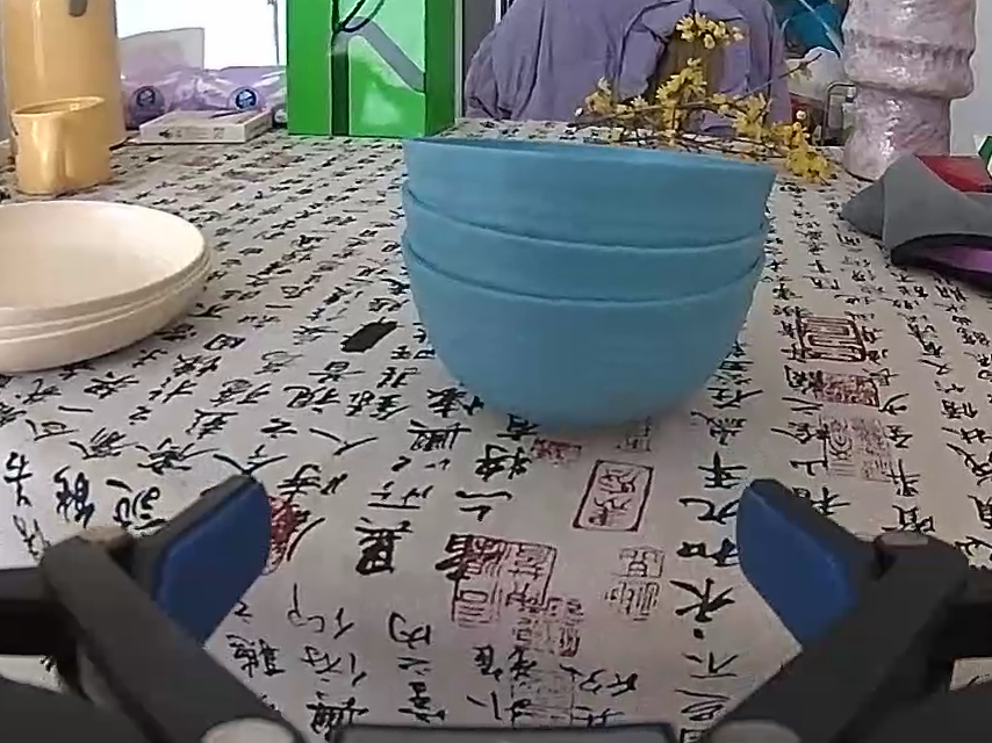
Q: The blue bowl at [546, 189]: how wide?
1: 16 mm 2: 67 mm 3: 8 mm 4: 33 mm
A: 4
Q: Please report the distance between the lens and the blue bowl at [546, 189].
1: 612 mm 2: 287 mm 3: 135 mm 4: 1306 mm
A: 2
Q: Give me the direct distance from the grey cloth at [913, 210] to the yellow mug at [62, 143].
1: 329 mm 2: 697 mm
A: 2
